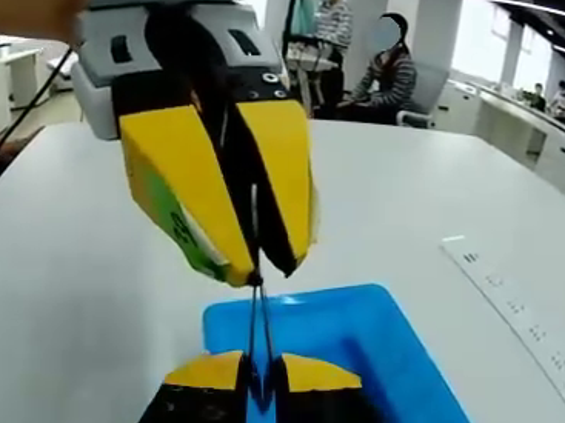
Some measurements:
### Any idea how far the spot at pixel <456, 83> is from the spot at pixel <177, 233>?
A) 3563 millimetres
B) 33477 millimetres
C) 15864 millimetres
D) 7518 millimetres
A) 3563 millimetres

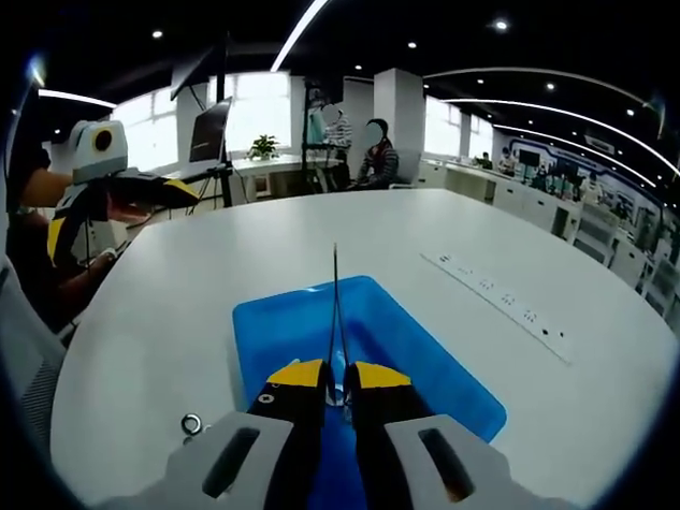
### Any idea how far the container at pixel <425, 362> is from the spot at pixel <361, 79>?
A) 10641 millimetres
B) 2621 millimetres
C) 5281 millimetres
C) 5281 millimetres

